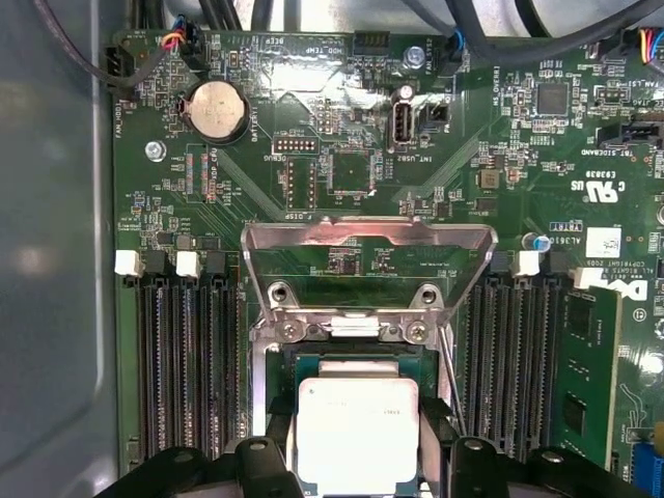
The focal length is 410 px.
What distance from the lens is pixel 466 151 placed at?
15.4 cm

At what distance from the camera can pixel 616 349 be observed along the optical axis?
12.5cm

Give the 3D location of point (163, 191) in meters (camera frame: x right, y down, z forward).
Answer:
(-0.063, -0.024, 0.154)

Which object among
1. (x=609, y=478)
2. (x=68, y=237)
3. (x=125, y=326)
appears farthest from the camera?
(x=125, y=326)

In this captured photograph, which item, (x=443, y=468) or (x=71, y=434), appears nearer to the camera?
(x=443, y=468)

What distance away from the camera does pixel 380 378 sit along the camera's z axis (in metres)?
0.142

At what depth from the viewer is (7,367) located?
0.108 meters

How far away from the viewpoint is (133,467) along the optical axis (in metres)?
0.159

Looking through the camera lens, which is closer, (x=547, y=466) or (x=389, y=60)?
(x=547, y=466)

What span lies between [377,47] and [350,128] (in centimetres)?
3.0

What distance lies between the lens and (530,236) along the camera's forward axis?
0.155 meters

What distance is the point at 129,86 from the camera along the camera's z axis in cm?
13.6

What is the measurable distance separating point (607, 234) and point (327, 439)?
0.426 ft

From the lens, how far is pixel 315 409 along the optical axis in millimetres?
140

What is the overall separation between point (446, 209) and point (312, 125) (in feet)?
0.194

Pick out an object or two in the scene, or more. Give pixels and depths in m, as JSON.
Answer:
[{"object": "cpu", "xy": [359, 430], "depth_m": 0.141}, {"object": "green motherboard", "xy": [342, 167], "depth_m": 0.154}]

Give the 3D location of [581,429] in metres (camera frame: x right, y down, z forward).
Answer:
(0.085, 0.060, 0.139)

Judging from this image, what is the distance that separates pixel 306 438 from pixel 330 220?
7.7 cm
